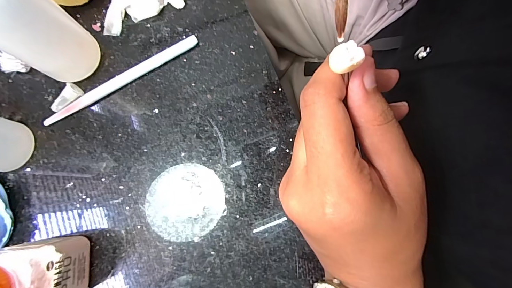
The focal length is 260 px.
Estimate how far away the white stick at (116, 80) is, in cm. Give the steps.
Edges: (43, 124), (196, 38)
Physical span: about 14.6 cm
Apparent span = sqrt((196 - 43)^2 + (124 - 38)^2) = 176 px
Distance = focal length * physical span / apparent span = 260 * 14.6 / 176 = 21.6 cm
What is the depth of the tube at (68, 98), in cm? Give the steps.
Edges: (50, 108), (80, 88)
Physical span: about 2.9 cm
Apparent span = sqrt((80 - 50)^2 + (108 - 88)^2) = 36 px
Distance = focal length * physical span / apparent span = 260 * 2.9 / 36 = 20.9 cm
